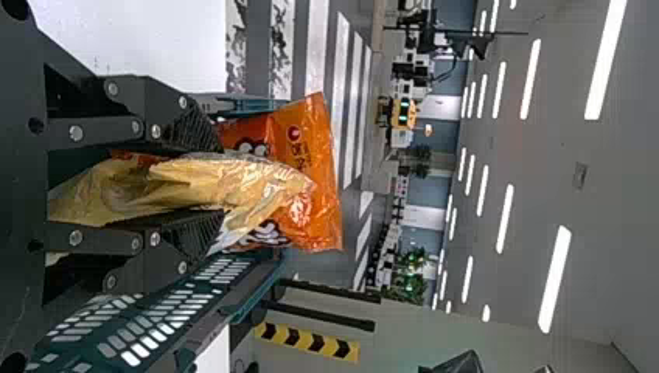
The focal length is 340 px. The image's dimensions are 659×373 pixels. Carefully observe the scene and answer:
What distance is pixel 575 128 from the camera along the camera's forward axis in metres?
3.693

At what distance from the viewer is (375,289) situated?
9447mm

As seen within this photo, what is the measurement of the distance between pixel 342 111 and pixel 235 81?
2.599m

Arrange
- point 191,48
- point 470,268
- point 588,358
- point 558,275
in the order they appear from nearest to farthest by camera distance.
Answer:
point 191,48, point 588,358, point 558,275, point 470,268

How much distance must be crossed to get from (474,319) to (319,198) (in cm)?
300.6

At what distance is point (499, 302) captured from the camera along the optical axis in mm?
5598

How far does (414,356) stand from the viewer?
2355 mm

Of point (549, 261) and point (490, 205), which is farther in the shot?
point (490, 205)

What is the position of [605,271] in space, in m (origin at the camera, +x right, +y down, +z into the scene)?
(2.324, 0.729, 2.814)

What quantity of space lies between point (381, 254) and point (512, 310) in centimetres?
499.2

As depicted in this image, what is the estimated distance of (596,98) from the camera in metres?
3.287

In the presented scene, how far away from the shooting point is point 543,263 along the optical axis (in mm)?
4097

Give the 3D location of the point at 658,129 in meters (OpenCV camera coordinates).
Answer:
(2.376, -0.400, 2.420)

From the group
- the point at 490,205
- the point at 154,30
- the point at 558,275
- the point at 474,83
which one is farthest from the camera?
the point at 474,83

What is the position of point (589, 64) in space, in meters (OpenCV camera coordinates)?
(2.762, -1.282, 3.543)

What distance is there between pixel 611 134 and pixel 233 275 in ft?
12.282

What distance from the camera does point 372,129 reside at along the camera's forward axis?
6.630 meters

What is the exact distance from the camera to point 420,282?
995.3 centimetres

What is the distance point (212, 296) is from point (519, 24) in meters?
7.923

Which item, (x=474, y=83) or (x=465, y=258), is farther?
(x=474, y=83)

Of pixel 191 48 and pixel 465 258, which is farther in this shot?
pixel 465 258

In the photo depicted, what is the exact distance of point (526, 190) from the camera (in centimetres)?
507.3

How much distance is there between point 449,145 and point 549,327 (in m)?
10.323
